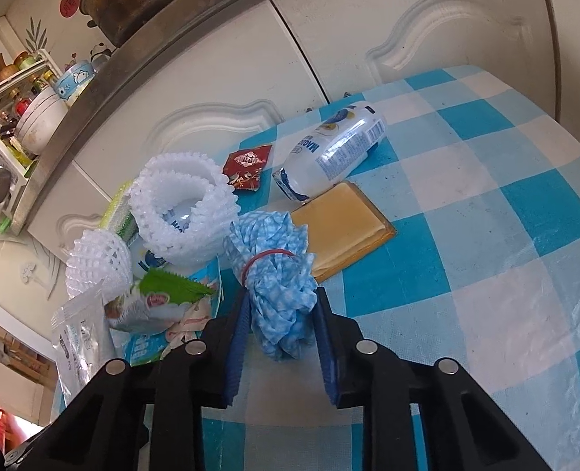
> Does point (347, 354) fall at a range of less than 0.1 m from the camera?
Yes.
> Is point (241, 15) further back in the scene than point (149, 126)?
No.
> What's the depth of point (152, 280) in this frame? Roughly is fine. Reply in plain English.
I'd say 0.14 m.
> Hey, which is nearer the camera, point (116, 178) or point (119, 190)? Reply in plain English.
Point (119, 190), I think.
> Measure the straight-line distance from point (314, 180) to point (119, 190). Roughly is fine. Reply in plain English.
Around 0.16 m.
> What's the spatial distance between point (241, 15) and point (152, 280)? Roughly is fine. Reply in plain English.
Somewhere around 0.29 m.
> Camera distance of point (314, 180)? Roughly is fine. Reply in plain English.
0.18 m, roughly.
